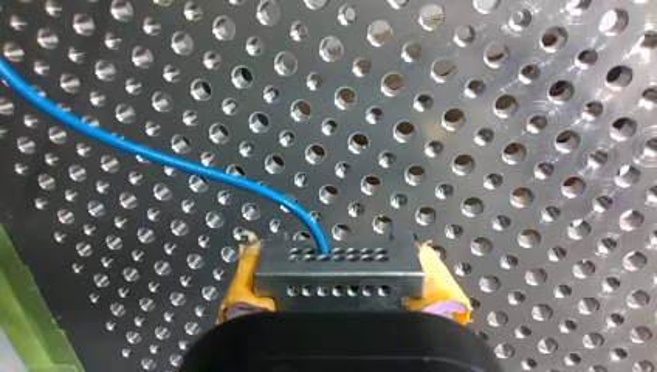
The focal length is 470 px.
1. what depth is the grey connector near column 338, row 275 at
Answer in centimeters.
It's 11.1 centimetres away.
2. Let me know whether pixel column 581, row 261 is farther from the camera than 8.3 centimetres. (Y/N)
Y
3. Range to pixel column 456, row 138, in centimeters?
19.3 centimetres or so.
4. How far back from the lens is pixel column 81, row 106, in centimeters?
About 21.7 centimetres.
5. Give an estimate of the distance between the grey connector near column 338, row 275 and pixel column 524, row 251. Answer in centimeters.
Looks like 12.8 centimetres.
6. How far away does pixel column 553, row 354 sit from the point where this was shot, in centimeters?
Approximately 22.7 centimetres.
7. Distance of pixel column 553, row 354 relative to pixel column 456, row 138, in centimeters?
It's about 12.0 centimetres.
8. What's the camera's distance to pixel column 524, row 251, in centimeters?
Close to 20.8 centimetres.
